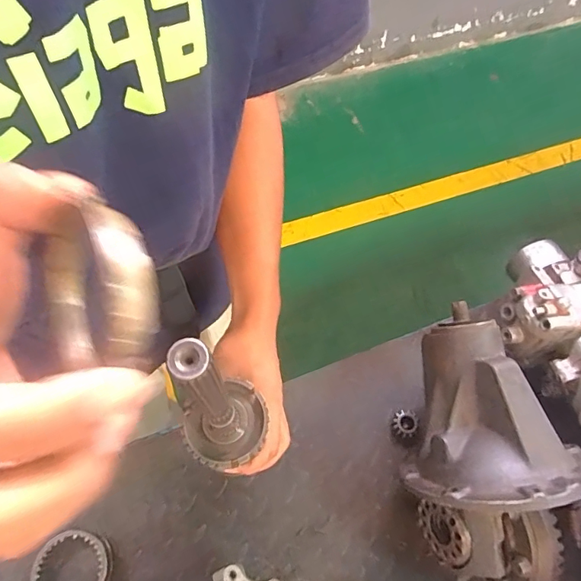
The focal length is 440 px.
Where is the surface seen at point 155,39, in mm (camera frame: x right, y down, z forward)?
(-71, -133, 237)

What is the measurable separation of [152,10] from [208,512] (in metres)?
0.522

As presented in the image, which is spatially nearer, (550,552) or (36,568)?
(550,552)

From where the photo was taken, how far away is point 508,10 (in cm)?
187.4

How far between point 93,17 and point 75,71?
0.089 feet

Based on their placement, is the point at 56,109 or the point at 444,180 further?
the point at 444,180

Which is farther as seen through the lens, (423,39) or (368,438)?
(423,39)

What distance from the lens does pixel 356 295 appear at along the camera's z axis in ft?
5.350

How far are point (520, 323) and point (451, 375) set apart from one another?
0.120 metres

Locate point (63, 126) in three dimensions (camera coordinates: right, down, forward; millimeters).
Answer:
(-112, -81, 220)

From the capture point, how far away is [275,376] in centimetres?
41.0

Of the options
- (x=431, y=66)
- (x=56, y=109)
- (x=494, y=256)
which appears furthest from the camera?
(x=431, y=66)

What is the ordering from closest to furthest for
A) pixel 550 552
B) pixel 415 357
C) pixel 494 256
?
pixel 550 552
pixel 415 357
pixel 494 256

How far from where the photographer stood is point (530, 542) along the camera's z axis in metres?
0.414

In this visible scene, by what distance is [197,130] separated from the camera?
0.285 metres

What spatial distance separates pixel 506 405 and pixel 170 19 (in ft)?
1.443

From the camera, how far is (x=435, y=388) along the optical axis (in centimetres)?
51.0

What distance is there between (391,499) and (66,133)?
537 mm

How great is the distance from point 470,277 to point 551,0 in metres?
1.361

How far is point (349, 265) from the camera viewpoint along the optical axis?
5.496 feet

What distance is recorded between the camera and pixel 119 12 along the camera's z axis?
0.725 ft

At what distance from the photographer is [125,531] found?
1.739 ft

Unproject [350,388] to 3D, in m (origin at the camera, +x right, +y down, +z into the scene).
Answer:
(0.082, 0.134, 0.604)
